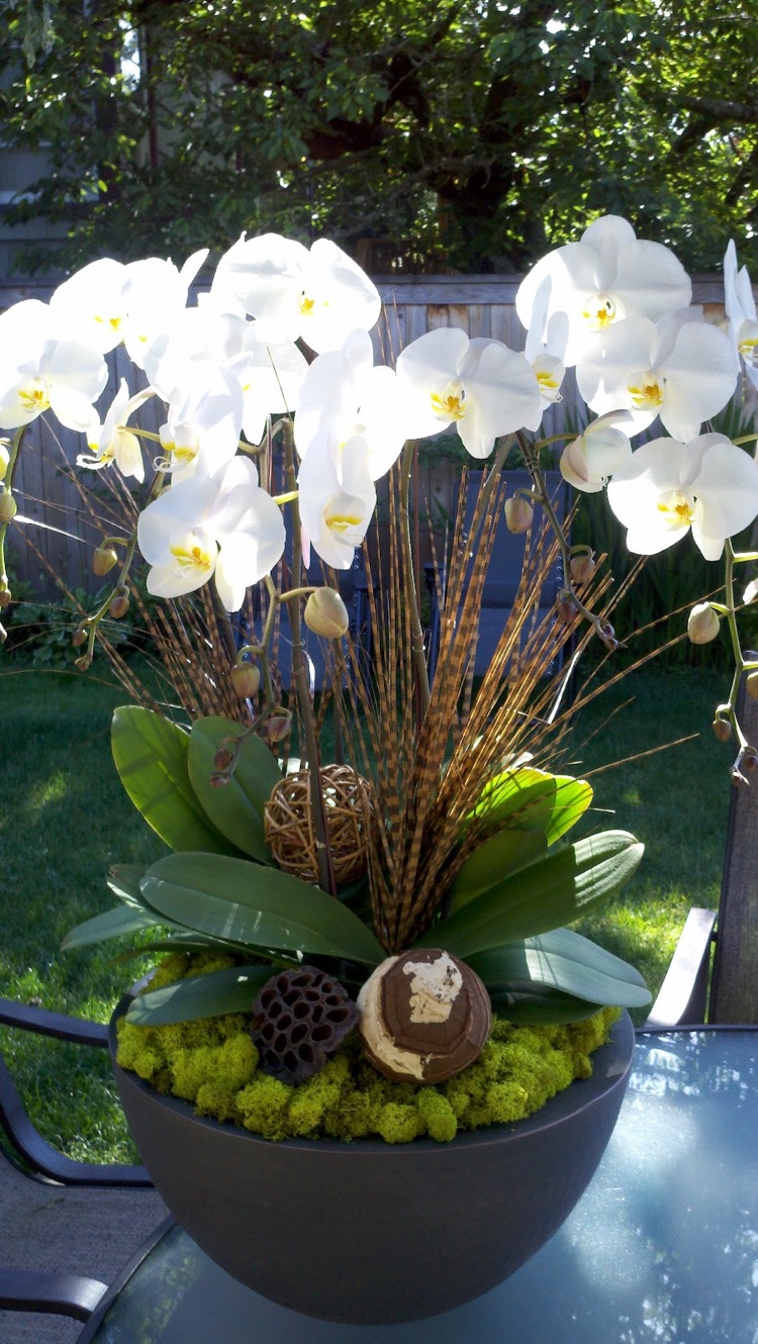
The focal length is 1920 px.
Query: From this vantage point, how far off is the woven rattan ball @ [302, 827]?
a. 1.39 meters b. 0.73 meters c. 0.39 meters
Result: a.
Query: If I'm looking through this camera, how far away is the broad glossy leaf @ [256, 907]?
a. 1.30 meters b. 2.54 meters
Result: a.
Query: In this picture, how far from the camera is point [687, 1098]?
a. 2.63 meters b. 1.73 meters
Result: b.
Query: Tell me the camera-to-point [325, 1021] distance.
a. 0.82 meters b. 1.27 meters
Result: b.
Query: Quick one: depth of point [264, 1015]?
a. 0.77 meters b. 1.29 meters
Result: b.
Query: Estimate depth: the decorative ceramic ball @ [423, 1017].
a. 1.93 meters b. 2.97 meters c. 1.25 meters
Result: c.
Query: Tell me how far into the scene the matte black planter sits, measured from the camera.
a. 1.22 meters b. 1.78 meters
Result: a.
